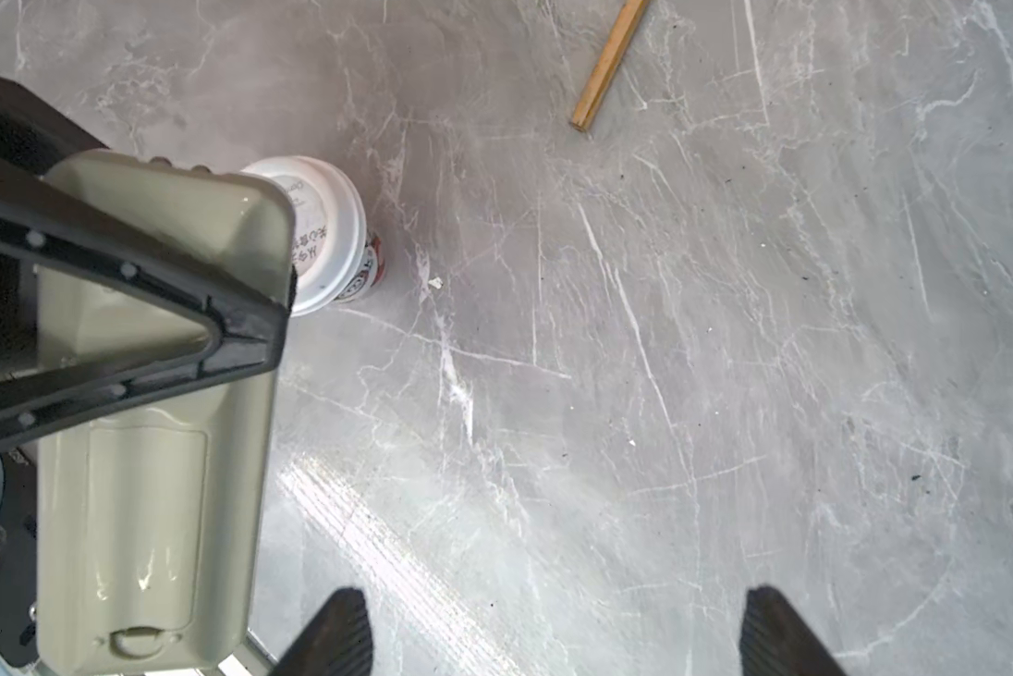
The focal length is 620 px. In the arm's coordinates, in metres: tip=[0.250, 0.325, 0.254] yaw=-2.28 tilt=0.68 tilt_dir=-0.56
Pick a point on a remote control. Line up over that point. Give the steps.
Remote control: at (182, 227)
Where the gripper would land: (613, 464)
Gap right in the picture: about -0.084 m
Gap up in the picture: about 0.065 m
Picture right, in the arm's axes = (cos(yaw), sin(yaw)) = (cos(-2.28), sin(-2.28)) = (-0.651, -0.759)
Picture up, in the arm's axes = (-sin(yaw), cos(yaw)) = (0.759, -0.651)
Move = gap right * picture right + gap up * picture up = -0.084 * (-0.651, -0.759) + 0.065 * (0.759, -0.651) = (0.104, 0.021) m
New position = tip + move = (0.250, 0.325) + (0.104, 0.021) = (0.354, 0.346) m
Distance to move = sqrt(0.104^2 + 0.021^2) = 0.106 m
Already lined up (within 0.02 m)? 0.106 >= 0.02, so no
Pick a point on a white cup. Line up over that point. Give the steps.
White cup: at (330, 227)
Where the gripper would land: (613, 464)
Gap right in the picture: about -0.123 m
Gap up in the picture: about 0.104 m
Picture right, in the arm's axes = (cos(yaw), sin(yaw)) = (cos(-2.28), sin(-2.28)) = (-0.651, -0.759)
Picture up, in the arm's axes = (-sin(yaw), cos(yaw)) = (0.759, -0.651)
Move = gap right * picture right + gap up * picture up = -0.123 * (-0.651, -0.759) + 0.104 * (0.759, -0.651) = (0.159, 0.026) m
New position = tip + move = (0.250, 0.325) + (0.159, 0.026) = (0.409, 0.351) m
Distance to move = sqrt(0.159^2 + 0.026^2) = 0.161 m
Already lined up (within 0.02 m)? 0.161 >= 0.02, so no
